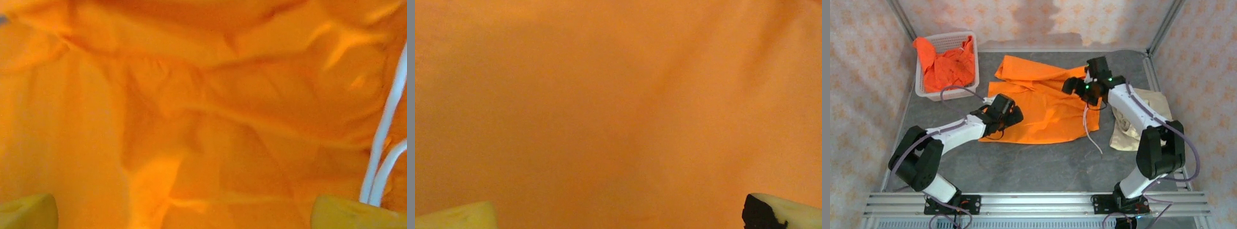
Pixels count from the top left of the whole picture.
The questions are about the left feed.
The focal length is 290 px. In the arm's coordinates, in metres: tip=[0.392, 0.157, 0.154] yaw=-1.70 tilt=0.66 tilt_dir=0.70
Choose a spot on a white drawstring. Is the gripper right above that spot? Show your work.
White drawstring: pixel (378, 147)
Going straight down, the gripper lands at: (269, 148)
Offset right in the image ≈ 0.061 m
Offset up in the image ≈ 0.007 m
Image right, in the arm's axes = (cos(yaw), sin(yaw)) = (cos(-1.70), sin(-1.70)) = (-0.129, -0.992)
Image up, in the arm's axes = (-sin(yaw), cos(yaw)) = (0.992, -0.129)
Move = offset right × image right + offset up × image up = 0.061 × (-0.129, -0.992) + 0.007 × (0.992, -0.129) = (-0.001, -0.061) m
New position = tip + move = (0.392, 0.157) + (-0.001, -0.061) = (0.391, 0.096) m
Length of the move = √((-0.001)² + (-0.061)²) = 0.061 m
Lined up (within 0.02 m)? 0.061 ≥ 0.02, so no
